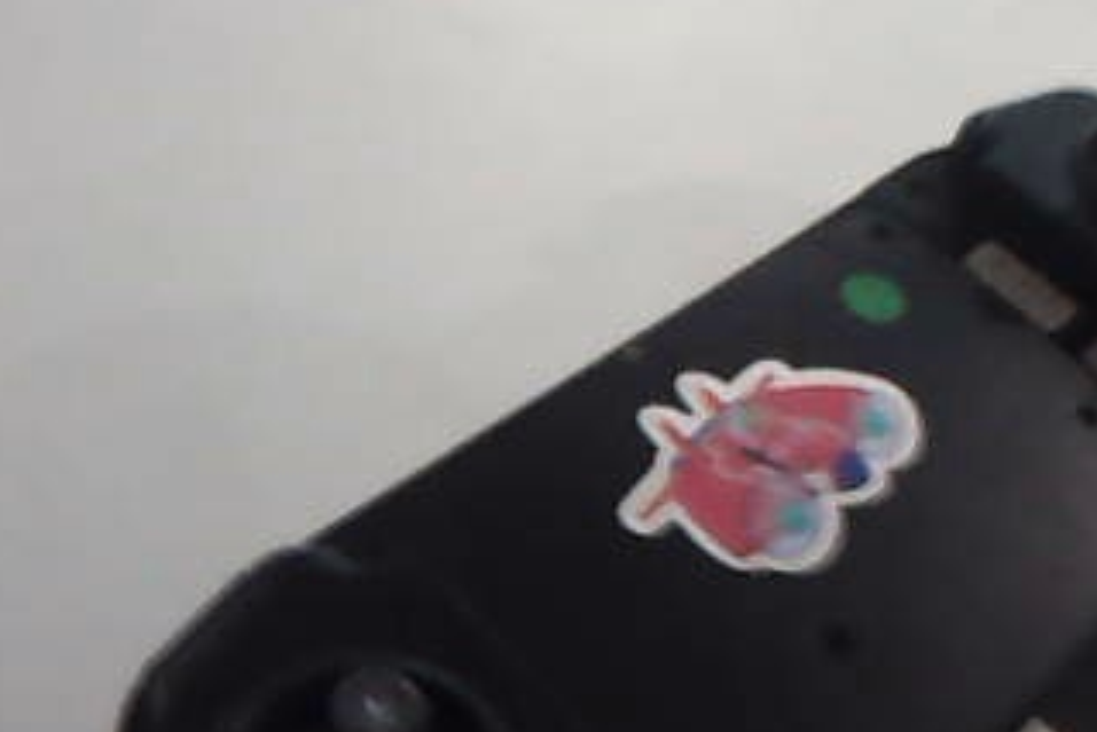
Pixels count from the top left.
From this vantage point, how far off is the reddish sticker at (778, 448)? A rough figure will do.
Measured from the camera, the reddish sticker at (778, 448) is 23cm away.

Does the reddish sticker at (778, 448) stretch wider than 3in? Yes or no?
No.

